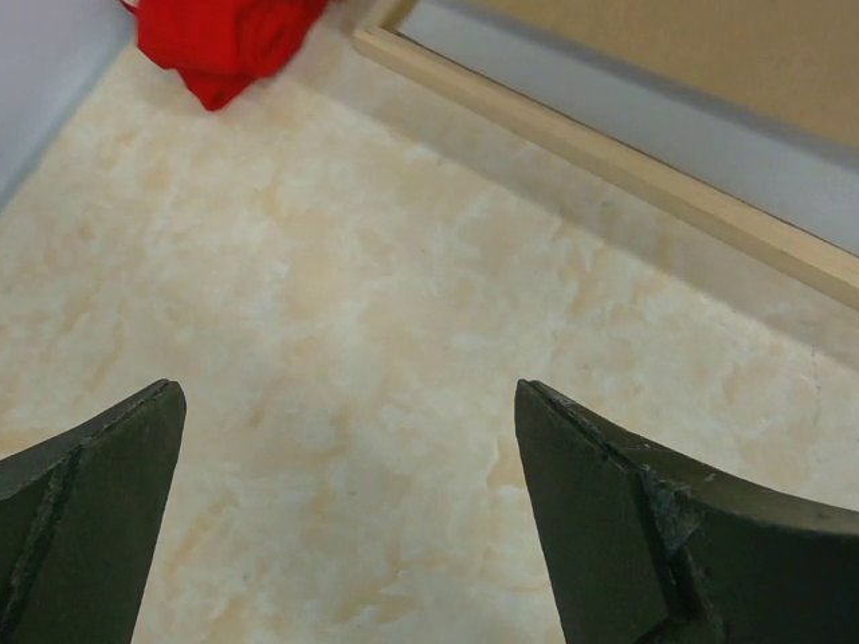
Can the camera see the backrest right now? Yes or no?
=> no
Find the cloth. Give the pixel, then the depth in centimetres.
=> [226, 34], 40 centimeters
